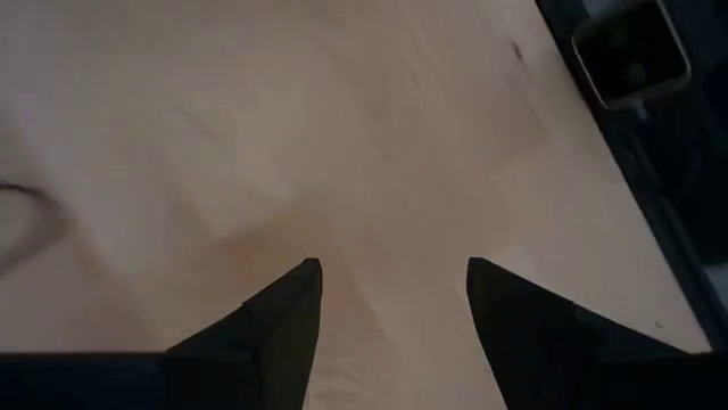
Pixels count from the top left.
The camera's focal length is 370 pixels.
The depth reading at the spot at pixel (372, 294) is 17.7 cm.
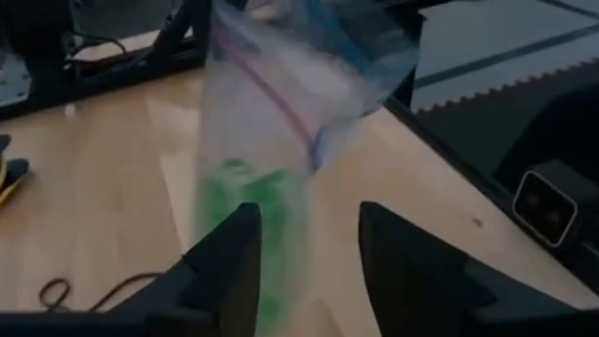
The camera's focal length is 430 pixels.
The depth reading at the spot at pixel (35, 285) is 33.3 cm.
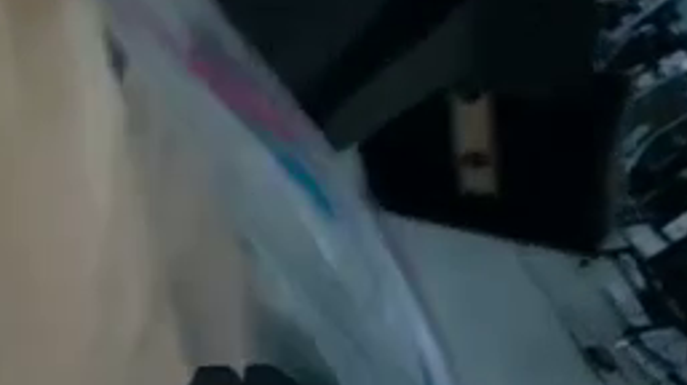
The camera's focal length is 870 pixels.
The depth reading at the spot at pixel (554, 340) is 374.9 cm.
